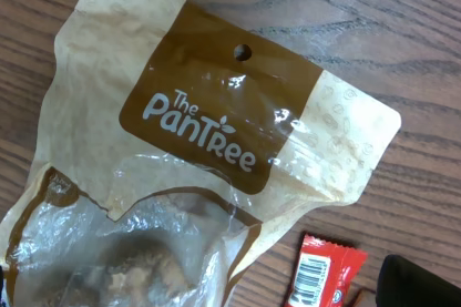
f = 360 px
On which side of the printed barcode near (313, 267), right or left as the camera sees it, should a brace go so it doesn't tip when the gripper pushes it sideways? right
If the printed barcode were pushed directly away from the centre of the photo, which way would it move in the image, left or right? right
